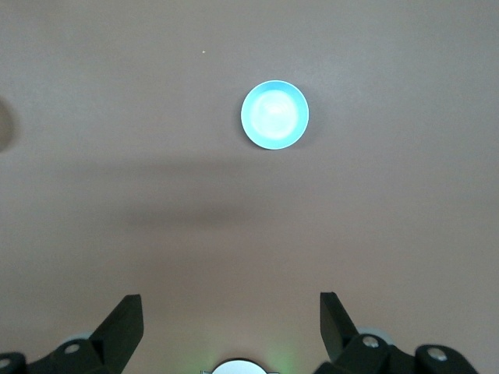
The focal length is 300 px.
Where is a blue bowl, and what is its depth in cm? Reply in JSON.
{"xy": [274, 112], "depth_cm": 56.7}
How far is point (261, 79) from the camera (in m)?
0.561
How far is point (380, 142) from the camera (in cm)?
57.6
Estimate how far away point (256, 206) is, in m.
0.613
